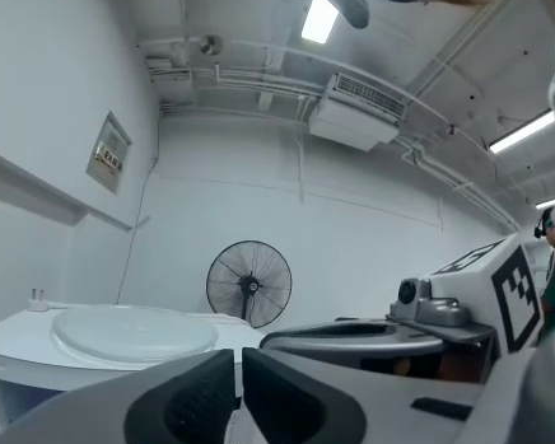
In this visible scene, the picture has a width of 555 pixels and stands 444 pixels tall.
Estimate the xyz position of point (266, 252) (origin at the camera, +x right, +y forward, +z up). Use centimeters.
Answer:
(-8.9, 165.6, -26.4)

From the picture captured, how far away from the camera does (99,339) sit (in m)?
0.153

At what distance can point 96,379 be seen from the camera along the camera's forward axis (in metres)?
0.093

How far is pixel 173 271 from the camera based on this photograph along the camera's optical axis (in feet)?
5.344

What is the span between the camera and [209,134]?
215.5 centimetres

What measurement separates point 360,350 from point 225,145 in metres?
2.383

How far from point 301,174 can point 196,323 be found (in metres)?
2.171

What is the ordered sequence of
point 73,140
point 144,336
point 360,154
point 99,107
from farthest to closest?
1. point 360,154
2. point 99,107
3. point 73,140
4. point 144,336

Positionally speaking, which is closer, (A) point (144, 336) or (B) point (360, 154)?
(A) point (144, 336)

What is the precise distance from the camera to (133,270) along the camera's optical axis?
1495mm

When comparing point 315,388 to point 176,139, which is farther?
point 176,139

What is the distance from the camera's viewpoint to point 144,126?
161.7 cm

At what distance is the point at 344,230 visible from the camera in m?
2.272

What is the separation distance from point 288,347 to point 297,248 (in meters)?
1.983

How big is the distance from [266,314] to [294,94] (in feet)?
7.603

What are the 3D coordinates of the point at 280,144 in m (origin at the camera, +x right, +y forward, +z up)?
(0.059, 2.357, 0.955)

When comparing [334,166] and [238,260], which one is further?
[334,166]

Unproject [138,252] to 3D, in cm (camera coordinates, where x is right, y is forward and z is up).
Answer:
(-136.7, 156.2, -27.3)

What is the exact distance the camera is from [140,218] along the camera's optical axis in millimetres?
1667

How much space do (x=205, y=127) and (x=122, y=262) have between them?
1.823m

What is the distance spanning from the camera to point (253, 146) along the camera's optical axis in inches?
88.79

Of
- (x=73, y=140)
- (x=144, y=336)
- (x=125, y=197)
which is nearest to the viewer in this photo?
(x=144, y=336)

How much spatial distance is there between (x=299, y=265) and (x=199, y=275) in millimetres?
1044
